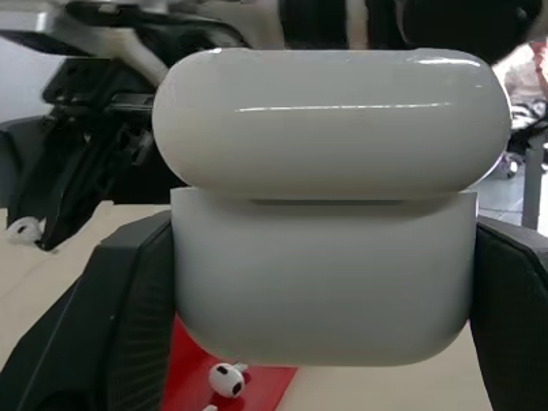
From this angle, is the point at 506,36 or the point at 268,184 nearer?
the point at 268,184

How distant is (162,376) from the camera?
0.083m

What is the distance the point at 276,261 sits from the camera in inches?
3.38

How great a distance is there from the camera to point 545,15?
28.0 cm

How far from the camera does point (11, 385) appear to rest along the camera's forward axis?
0.062m

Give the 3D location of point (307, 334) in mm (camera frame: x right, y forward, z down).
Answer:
(6, 87, 21)

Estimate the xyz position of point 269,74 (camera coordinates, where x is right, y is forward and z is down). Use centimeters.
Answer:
(-0.1, 8.1, -2.0)

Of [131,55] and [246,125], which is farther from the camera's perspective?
[131,55]

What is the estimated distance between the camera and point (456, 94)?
76 millimetres

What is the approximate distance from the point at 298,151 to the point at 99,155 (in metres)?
0.191

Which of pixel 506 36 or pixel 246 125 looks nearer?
pixel 246 125

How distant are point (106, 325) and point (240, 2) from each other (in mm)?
258

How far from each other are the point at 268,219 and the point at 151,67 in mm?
197

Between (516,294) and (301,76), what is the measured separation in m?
0.045

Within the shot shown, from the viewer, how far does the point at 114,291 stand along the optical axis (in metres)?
0.071

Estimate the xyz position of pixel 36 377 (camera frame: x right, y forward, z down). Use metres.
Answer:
(-0.027, 0.062, 0.020)

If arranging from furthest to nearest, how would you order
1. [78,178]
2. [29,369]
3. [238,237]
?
[78,178] > [238,237] > [29,369]

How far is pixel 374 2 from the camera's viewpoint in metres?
0.294

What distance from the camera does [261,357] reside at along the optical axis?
0.091m

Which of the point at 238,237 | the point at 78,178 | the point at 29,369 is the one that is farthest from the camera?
the point at 78,178

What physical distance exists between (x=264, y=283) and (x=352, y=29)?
247mm

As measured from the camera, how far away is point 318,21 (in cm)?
30.0

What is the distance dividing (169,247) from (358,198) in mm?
33
